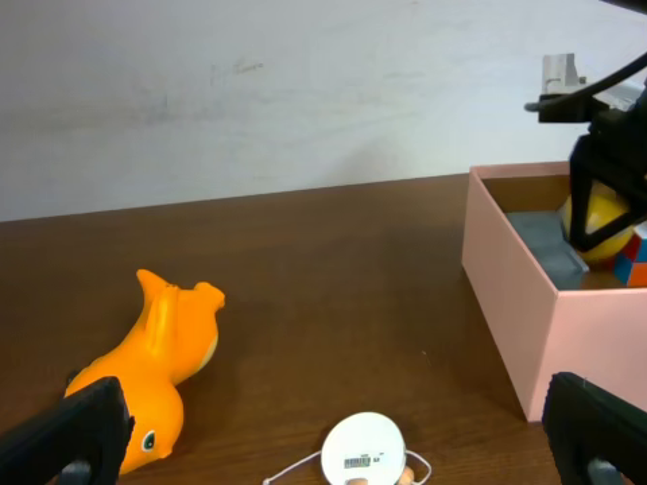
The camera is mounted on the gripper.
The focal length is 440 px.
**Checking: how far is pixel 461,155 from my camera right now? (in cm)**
61.7 cm

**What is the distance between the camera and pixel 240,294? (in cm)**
42.2 cm

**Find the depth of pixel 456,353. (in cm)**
33.0 cm

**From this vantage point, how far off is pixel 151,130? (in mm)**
573 mm

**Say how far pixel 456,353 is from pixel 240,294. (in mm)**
205 mm

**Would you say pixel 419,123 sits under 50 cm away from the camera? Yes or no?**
no

